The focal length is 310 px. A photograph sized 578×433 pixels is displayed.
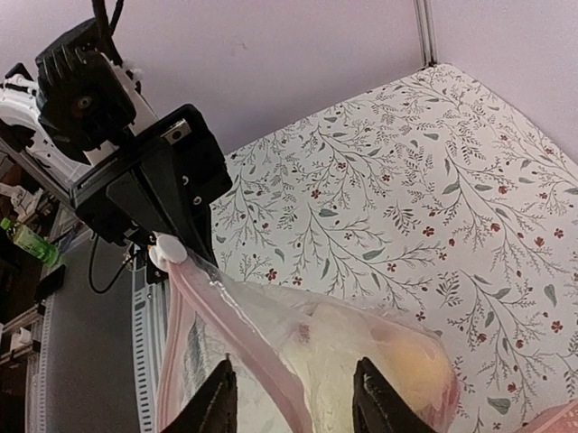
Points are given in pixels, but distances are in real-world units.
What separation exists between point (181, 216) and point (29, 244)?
865 mm

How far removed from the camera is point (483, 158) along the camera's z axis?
457 millimetres

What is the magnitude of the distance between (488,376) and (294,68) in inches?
26.81

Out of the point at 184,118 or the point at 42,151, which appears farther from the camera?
the point at 42,151

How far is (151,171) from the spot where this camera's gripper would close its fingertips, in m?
0.125

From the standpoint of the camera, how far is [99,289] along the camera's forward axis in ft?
1.971

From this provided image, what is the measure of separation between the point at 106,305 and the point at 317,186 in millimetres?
510

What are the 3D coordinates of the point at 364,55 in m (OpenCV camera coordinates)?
(0.180, -0.386, 0.664)

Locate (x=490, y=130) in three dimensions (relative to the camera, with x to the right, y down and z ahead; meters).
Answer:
(0.380, -0.160, 0.483)

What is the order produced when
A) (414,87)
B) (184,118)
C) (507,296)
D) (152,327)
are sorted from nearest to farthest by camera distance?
(184,118), (507,296), (152,327), (414,87)

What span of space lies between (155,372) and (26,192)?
119.8cm

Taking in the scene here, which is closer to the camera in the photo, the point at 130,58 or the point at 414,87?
the point at 130,58

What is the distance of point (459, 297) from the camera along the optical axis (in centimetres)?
35.3

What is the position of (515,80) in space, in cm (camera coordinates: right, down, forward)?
(44.4, -26.5, 45.5)

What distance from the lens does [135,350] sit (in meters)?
0.473

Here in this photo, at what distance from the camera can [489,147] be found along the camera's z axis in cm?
46.4

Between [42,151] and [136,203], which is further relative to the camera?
[42,151]

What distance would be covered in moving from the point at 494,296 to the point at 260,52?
24.64 inches

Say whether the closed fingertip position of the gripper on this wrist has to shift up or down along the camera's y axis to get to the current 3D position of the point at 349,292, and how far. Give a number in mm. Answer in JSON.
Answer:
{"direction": "down", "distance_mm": 57}

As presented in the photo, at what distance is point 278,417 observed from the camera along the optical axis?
34.2 centimetres

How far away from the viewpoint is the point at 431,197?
455 mm

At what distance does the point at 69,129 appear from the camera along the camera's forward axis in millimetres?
110

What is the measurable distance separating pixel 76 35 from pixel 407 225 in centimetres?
45.0

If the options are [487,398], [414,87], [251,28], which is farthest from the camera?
[414,87]

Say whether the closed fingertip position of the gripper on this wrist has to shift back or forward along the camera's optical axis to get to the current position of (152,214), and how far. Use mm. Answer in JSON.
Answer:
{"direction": "forward", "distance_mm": 55}

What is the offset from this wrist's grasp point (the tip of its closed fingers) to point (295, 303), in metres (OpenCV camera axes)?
(0.006, 0.072, 0.327)

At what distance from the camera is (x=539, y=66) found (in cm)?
37.3
